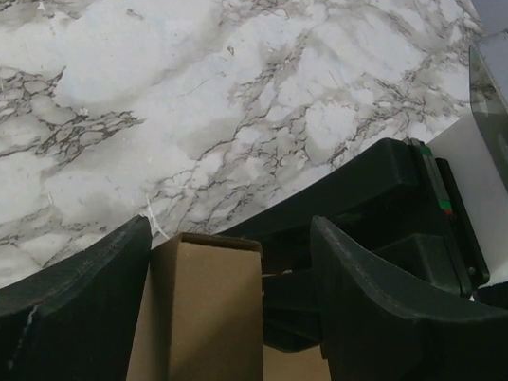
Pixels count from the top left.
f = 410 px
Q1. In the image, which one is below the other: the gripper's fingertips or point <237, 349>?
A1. Point <237, 349>.

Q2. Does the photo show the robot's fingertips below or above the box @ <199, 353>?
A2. Above.

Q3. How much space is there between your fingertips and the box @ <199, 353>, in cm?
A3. 4.5 centimetres.

